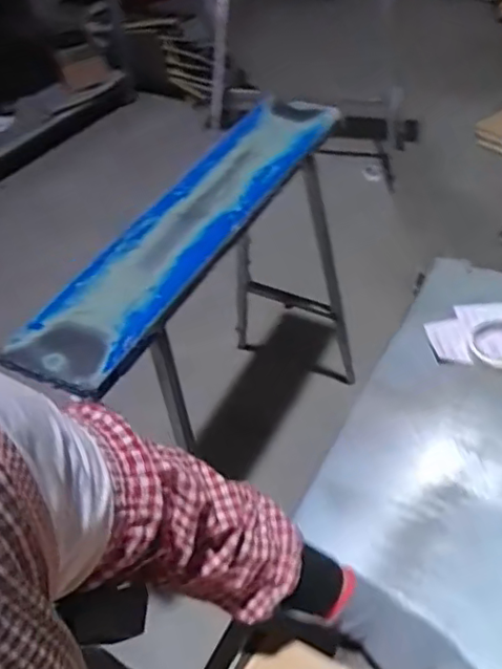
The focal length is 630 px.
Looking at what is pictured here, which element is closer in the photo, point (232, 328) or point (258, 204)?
point (258, 204)

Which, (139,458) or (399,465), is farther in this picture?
(399,465)

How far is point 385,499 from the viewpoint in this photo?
2.349 ft

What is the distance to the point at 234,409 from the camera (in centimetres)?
206.3

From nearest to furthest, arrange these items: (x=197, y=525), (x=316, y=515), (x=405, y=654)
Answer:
(x=197, y=525) < (x=405, y=654) < (x=316, y=515)

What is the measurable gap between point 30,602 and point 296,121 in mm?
1311

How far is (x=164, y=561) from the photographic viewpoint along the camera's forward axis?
15.61 inches

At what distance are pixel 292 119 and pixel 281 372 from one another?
32.65 inches

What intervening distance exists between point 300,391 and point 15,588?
1.744m

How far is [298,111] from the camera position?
1419 millimetres

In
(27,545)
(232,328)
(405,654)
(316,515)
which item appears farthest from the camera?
(232,328)

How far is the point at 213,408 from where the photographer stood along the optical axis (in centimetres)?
209.2

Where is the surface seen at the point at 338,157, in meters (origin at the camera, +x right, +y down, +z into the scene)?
(0.391, -0.782, 2.833)

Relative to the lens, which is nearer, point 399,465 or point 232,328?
point 399,465

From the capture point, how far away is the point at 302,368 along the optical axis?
1954 mm

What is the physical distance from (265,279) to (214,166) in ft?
1.735

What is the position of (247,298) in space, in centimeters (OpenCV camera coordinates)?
(-0.9, -10.5, 187.0)

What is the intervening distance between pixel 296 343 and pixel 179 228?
85.0 cm

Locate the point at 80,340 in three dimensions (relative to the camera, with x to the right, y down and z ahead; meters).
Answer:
(-0.243, 0.009, 0.922)

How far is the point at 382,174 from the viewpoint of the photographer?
279.7 centimetres

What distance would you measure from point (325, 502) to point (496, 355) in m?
0.317

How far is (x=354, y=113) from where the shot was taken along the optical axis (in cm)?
269.6

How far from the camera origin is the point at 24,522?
21.3 centimetres
